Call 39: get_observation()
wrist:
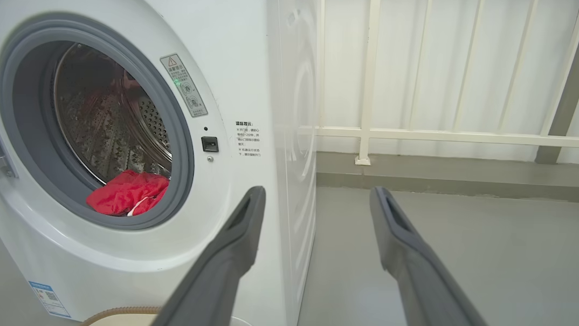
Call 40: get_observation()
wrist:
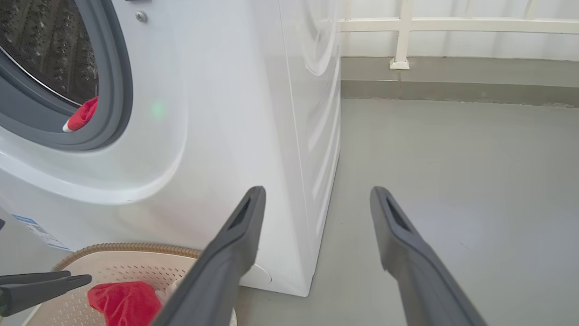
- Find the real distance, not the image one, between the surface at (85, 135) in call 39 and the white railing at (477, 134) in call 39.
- The surface at (85, 135) in call 39 and the white railing at (477, 134) in call 39 are 126.1 centimeters apart.
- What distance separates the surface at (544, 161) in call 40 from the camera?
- Measured from the camera, the surface at (544, 161) in call 40 is 56.9 centimeters away.
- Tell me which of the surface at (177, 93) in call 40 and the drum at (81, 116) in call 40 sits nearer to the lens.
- Between the surface at (177, 93) in call 40 and the drum at (81, 116) in call 40, the one closer to the camera is the surface at (177, 93) in call 40.
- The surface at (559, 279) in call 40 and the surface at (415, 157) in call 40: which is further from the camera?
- Checking the surface at (559, 279) in call 40 against the surface at (415, 157) in call 40, the farther from the camera turns out to be the surface at (415, 157) in call 40.
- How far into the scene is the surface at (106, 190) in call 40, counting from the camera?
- The z-distance from the camera to the surface at (106, 190) in call 40 is 37.2 centimeters.
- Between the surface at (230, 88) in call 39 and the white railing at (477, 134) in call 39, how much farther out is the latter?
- Along the optical axis, the white railing at (477, 134) in call 39 is offset behind the surface at (230, 88) in call 39 by 68.8 centimeters.
